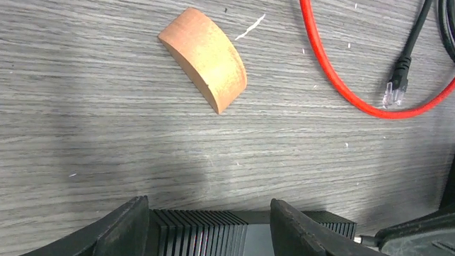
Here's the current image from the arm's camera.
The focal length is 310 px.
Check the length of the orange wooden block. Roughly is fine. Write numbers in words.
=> fifty-one millimetres
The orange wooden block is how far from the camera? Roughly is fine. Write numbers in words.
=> one hundred fifty-one millimetres
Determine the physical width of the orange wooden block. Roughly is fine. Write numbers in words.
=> twenty-seven millimetres
